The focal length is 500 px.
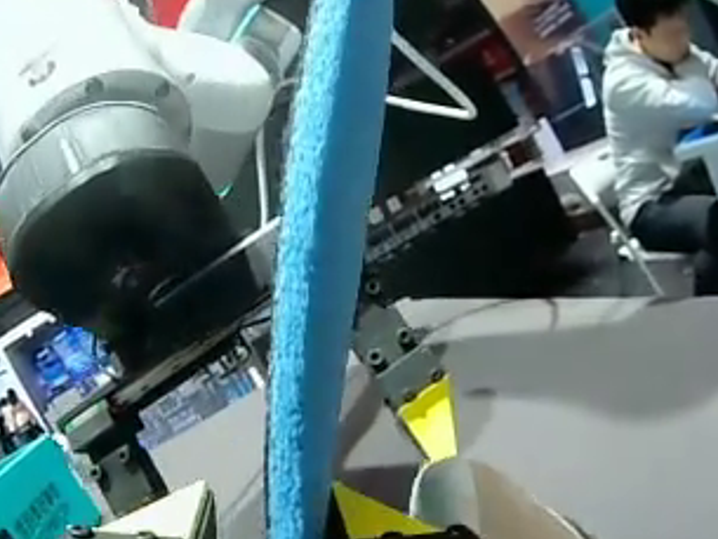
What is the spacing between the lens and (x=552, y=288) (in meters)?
2.556

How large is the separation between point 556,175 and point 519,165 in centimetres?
33.7

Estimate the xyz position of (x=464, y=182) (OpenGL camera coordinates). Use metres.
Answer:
(0.576, 0.471, -2.632)

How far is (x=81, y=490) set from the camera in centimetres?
54.0

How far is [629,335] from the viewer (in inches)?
13.82

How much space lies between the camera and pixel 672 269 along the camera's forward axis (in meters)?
1.282

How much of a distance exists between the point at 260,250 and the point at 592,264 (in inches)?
105.86

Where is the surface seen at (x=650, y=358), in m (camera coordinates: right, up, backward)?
(0.208, -0.058, -0.304)

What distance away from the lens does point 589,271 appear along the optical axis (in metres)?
2.445

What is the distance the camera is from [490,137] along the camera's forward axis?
2.735 metres

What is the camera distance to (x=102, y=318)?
16.9 cm

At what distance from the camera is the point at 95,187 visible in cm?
15.1

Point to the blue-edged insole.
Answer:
[323,215]

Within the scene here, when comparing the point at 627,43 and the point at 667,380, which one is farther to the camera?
the point at 627,43

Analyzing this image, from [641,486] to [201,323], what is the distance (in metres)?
0.222

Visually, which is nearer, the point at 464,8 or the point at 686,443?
the point at 686,443

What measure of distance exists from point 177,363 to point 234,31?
479 mm

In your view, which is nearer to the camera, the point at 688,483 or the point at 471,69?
the point at 688,483
